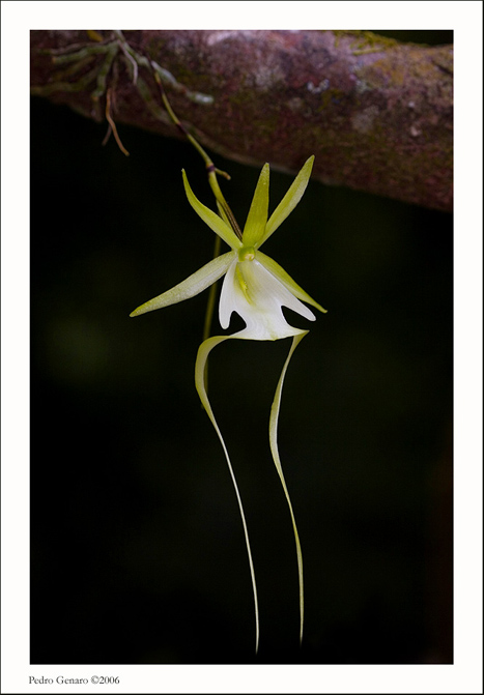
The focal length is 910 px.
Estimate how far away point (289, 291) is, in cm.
18.4
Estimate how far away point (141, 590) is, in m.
0.285
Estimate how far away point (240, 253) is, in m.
0.180
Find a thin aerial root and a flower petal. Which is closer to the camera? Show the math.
Thin aerial root: pixel (113, 124), depth ≈ 21.6 cm
Flower petal: pixel (190, 284), depth ≈ 17.6 cm
Compare the depths: 17.6 < 21.6
Closer to the camera: flower petal
